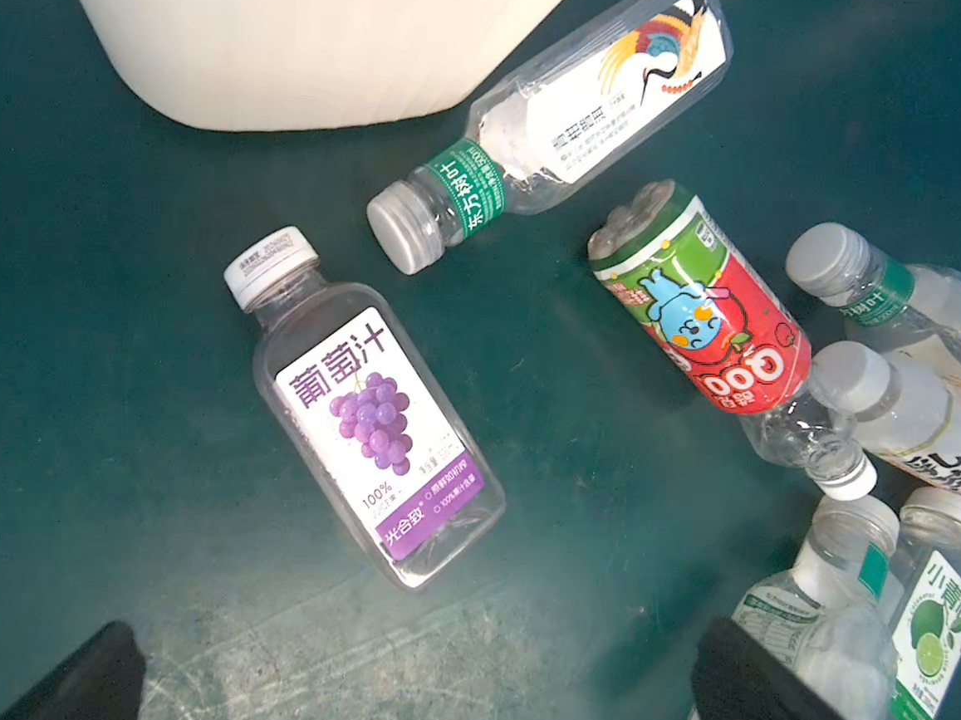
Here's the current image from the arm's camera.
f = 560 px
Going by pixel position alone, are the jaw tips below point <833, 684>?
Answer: No.
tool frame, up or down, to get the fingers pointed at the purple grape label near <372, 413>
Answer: For pointing at the purple grape label near <372, 413>, the required vertical shift in the tool frame is down.
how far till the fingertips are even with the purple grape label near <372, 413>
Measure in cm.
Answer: The approach-axis offset between the TCP and the purple grape label near <372, 413> is 13.2 cm.
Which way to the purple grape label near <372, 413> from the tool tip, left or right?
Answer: For alignment with the purple grape label near <372, 413>, the direction of travel is left.
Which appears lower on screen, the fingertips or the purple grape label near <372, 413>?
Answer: The fingertips are lower in the photo.
